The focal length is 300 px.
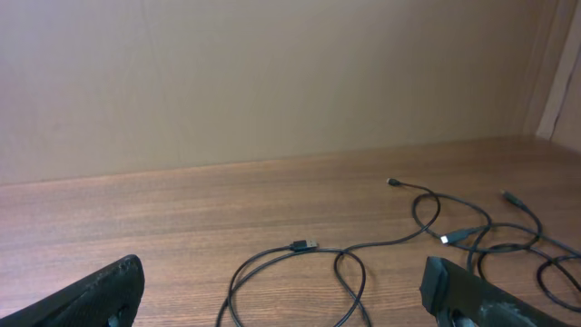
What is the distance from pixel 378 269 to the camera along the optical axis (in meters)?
0.332

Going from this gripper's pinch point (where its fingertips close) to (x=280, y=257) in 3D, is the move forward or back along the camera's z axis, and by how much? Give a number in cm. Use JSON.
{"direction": "forward", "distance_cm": 26.7}

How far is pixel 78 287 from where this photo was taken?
0.069m

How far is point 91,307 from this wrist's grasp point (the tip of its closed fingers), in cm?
5.3

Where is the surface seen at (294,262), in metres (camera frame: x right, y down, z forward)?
(0.008, 0.120, 0.354)

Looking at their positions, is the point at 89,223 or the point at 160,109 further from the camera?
the point at 160,109

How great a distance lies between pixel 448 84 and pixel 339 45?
0.233 metres

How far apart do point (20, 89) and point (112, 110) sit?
166 millimetres

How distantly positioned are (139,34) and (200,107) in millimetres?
162

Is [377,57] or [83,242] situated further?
[377,57]

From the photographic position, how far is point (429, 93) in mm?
586

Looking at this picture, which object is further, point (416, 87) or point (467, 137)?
point (467, 137)

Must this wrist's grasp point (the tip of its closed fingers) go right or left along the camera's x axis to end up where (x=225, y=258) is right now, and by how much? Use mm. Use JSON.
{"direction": "left", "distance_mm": 78}

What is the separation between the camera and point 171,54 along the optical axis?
536 mm

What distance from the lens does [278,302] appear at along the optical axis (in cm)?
30.5

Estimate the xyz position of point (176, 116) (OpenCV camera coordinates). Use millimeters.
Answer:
(-222, -91, 587)

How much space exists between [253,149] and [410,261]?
385mm

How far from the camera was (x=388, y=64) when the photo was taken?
559 mm

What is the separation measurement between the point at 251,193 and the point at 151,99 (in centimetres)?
27.4

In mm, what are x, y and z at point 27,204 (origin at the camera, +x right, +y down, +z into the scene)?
(-487, 79, 546)

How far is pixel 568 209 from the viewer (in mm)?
396

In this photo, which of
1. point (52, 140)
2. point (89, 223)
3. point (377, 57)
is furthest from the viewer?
point (52, 140)

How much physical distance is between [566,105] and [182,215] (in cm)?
73.5

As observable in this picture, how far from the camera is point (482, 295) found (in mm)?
70

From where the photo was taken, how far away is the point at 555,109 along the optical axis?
1.910 feet

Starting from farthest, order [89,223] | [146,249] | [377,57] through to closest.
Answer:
[377,57] → [89,223] → [146,249]

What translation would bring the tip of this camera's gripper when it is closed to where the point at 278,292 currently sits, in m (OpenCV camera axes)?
(-0.010, 0.105, 0.220)
